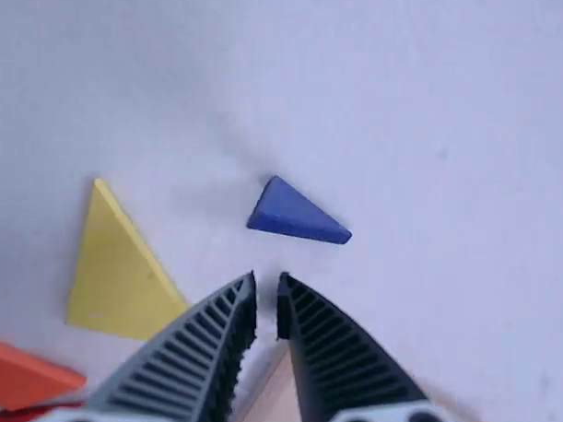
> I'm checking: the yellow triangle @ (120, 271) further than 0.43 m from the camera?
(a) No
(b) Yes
a
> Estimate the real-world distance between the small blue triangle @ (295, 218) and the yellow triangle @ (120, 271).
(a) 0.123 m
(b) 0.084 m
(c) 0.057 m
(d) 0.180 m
b
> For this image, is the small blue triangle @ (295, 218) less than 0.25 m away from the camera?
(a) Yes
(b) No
a
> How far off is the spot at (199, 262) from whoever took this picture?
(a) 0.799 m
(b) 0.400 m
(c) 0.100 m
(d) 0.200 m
d
